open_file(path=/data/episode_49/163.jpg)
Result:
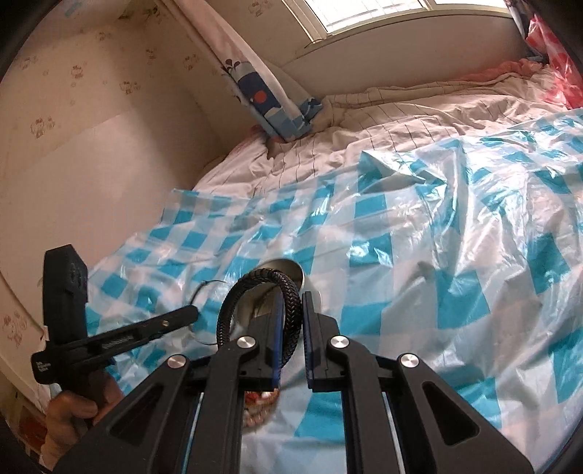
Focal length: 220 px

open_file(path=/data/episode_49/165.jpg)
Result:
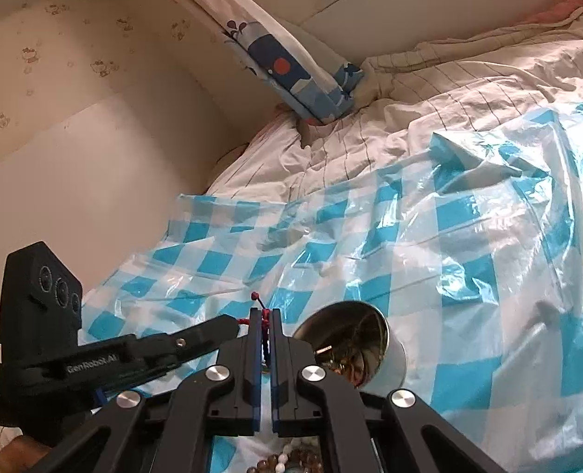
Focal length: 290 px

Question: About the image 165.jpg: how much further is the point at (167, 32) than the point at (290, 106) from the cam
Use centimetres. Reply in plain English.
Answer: Around 16 cm deeper.

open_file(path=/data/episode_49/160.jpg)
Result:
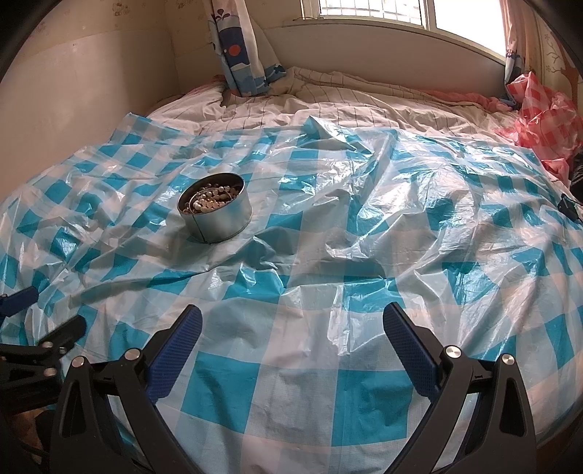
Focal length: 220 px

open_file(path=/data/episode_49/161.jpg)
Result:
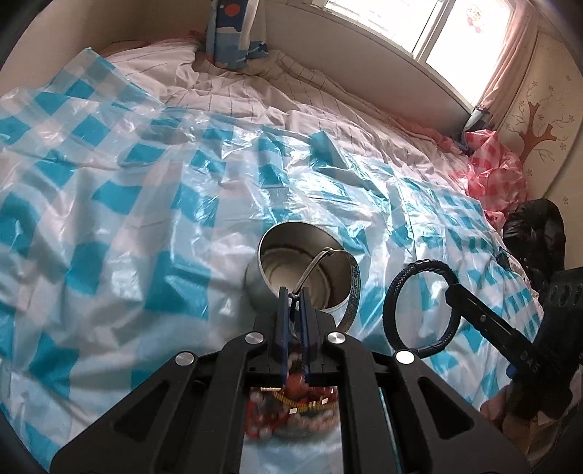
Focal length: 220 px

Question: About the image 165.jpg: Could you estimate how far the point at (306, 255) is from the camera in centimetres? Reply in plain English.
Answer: Close to 44 cm.

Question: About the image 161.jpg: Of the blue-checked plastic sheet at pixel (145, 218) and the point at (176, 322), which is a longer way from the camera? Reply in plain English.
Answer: The blue-checked plastic sheet at pixel (145, 218) is farther.

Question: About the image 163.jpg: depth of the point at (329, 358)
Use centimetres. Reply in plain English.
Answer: The point at (329, 358) sits about 7 cm away.

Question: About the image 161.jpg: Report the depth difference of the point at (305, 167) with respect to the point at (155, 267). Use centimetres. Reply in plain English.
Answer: It's 25 cm farther away.

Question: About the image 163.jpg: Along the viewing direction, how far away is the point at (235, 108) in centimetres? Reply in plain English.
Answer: Maybe 104 cm.

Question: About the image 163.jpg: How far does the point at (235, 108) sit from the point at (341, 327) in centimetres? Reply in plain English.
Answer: That's roughly 123 cm.

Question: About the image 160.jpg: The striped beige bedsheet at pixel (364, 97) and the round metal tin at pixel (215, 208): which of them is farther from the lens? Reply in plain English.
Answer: That would be the striped beige bedsheet.

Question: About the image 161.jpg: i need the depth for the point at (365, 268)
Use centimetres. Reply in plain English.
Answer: About 29 cm from the camera.

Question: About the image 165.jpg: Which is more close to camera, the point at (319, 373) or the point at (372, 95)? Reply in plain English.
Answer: The point at (319, 373) is closest.

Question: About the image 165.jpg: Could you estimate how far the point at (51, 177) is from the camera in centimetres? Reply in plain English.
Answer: About 62 cm.

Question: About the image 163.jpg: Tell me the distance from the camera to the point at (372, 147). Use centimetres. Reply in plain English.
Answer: About 50 cm.

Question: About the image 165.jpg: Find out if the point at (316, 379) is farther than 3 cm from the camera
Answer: yes

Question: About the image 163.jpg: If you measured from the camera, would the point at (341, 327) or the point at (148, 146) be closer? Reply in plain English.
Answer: Looks like the point at (341, 327).

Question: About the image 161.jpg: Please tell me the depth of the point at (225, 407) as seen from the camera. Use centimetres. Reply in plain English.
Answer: Around 4 cm.

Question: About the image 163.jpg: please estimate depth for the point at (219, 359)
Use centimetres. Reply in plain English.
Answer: It's 7 cm away.

